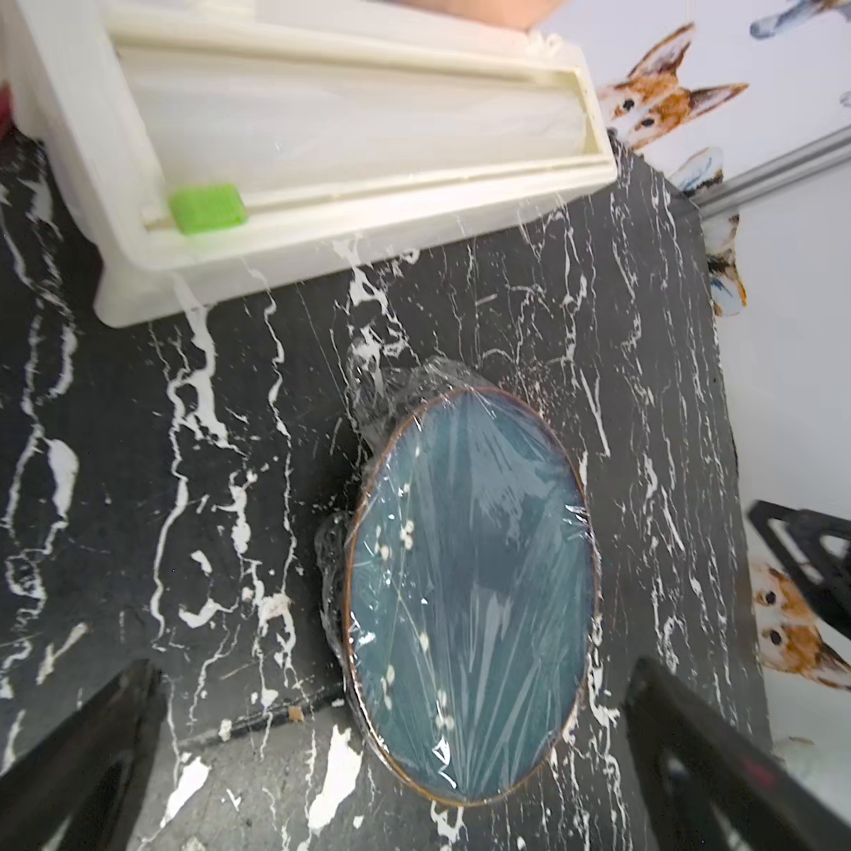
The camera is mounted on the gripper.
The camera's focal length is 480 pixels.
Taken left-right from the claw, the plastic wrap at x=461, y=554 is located 3.8 centimeters to the right.
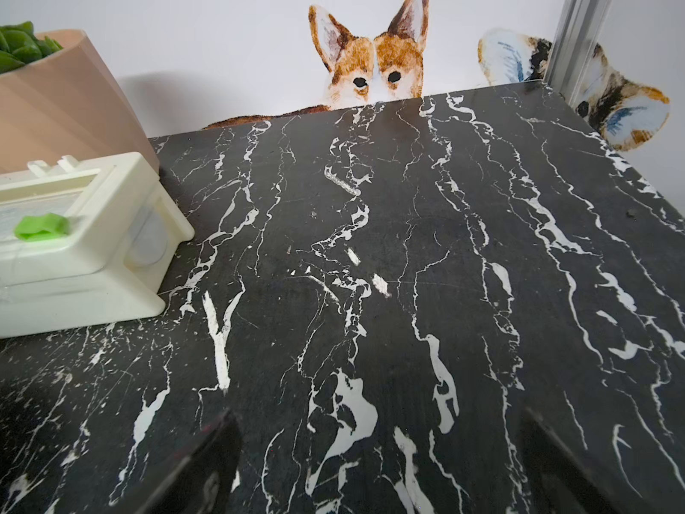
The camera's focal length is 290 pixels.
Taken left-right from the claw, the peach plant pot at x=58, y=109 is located 25.9 centimeters to the left.
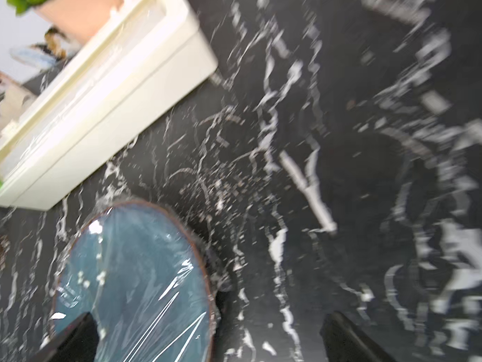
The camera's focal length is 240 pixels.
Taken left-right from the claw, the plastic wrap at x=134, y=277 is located 8.6 centimeters to the left.
